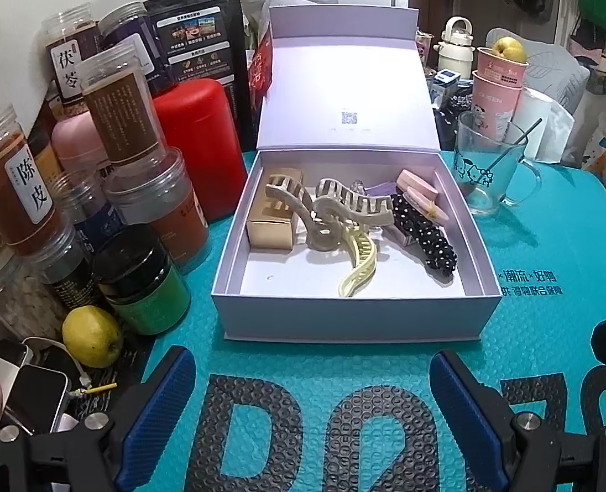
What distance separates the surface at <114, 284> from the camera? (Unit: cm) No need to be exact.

24

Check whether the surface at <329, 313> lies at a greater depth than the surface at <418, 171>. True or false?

False

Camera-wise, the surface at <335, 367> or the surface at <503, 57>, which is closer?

surface at <335, 367>

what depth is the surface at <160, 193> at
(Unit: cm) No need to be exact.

28

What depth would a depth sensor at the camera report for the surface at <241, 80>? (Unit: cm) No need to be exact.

43

